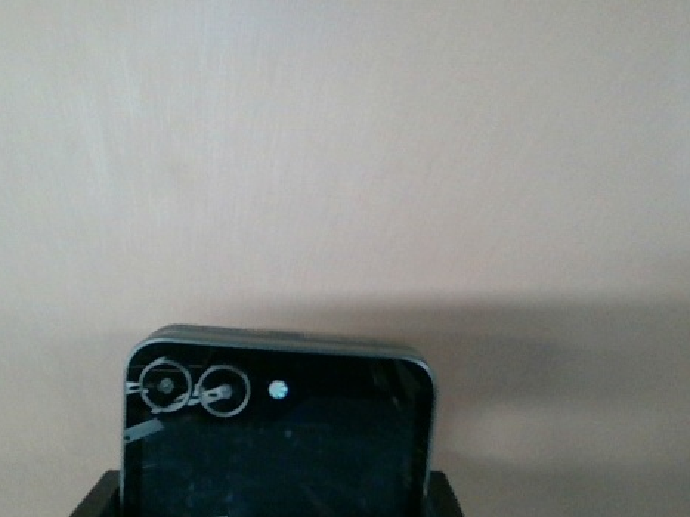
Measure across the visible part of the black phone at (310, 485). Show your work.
Real size ≈ 6.9 cm
Endpoints: (123, 480), (424, 489)
Apparent size = √((424 − 123)² + (489 − 480)²) = 301 px
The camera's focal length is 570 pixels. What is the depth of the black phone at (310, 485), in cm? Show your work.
Depth = focal length × real size / apparent size = 570 × 6.9 / 301 = 13.1 cm
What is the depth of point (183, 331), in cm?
13.3
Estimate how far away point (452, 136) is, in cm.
16.8
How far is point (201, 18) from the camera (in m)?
0.17
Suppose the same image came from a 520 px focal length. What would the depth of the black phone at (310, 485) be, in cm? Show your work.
Depth = focal length × real size / apparent size = 520 × 6.9 / 301 = 11.9 cm
